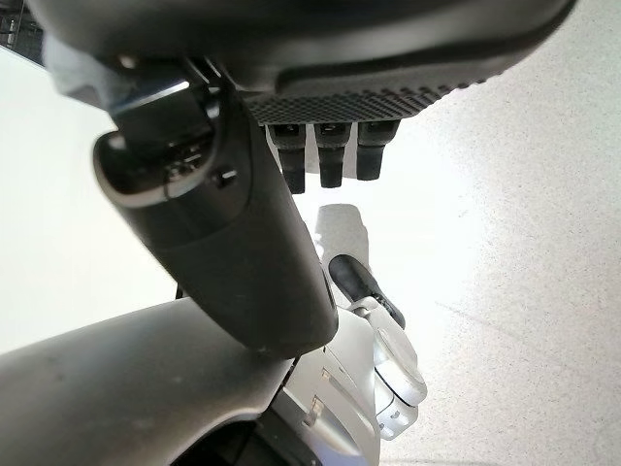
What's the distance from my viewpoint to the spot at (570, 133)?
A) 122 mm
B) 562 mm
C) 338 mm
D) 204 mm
B

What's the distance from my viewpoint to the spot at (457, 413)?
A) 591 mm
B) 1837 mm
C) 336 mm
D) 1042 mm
A

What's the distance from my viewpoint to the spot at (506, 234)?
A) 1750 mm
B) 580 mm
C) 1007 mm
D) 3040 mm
B

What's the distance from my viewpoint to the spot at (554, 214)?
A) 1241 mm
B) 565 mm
B

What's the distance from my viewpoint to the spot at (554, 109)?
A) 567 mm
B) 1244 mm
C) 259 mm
A

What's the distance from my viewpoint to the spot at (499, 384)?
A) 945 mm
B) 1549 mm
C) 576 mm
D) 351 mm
C

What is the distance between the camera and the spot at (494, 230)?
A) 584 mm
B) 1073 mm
A

